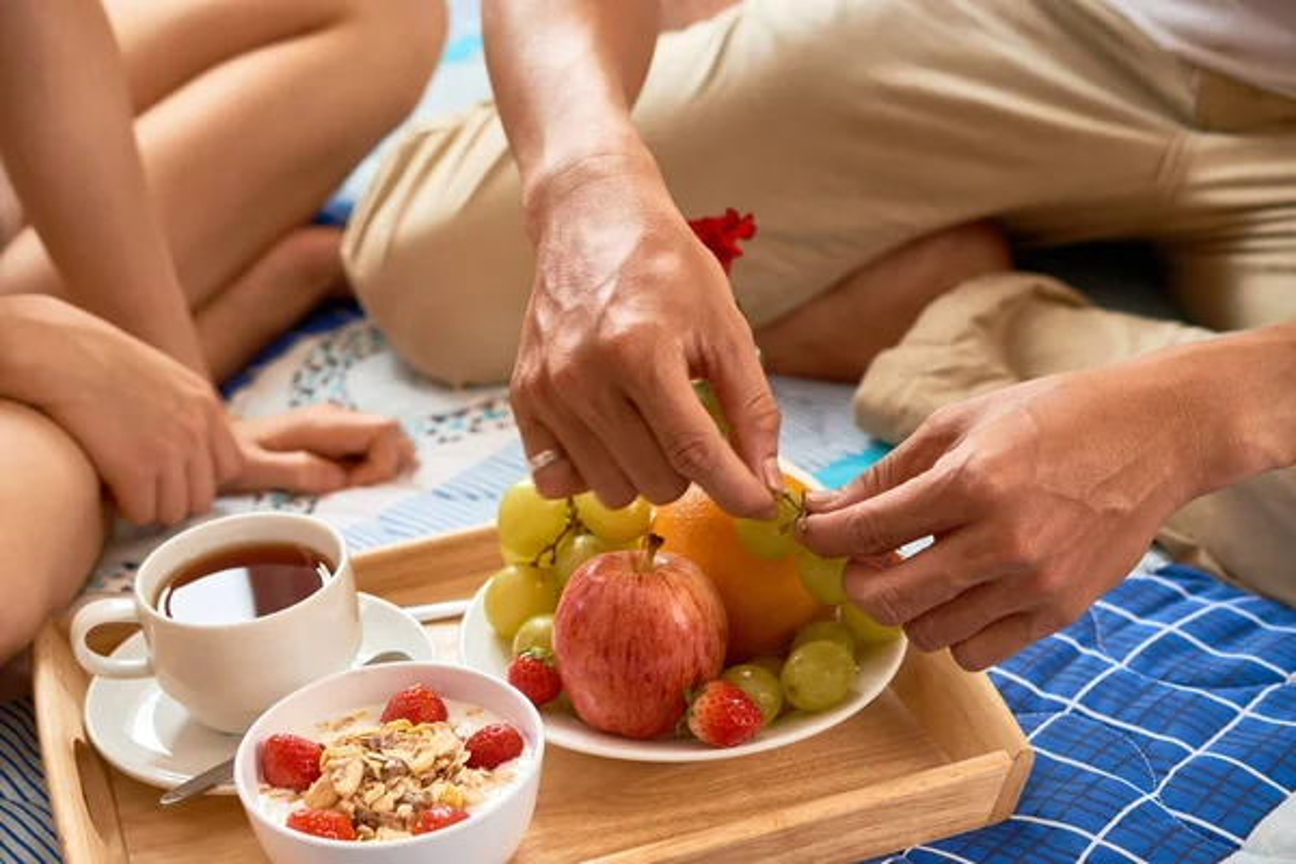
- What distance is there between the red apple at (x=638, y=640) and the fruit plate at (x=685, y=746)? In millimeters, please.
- About 51 millimeters, straight-line.
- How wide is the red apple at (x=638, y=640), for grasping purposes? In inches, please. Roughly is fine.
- About 3 inches across.
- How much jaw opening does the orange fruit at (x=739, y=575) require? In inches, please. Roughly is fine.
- Roughly 3 inches.
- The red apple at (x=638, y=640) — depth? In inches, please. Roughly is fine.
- Approximately 36 inches.
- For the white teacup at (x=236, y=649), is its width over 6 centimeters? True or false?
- True
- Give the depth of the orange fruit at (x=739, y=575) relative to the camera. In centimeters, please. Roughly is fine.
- It's roughly 96 centimeters from the lens.
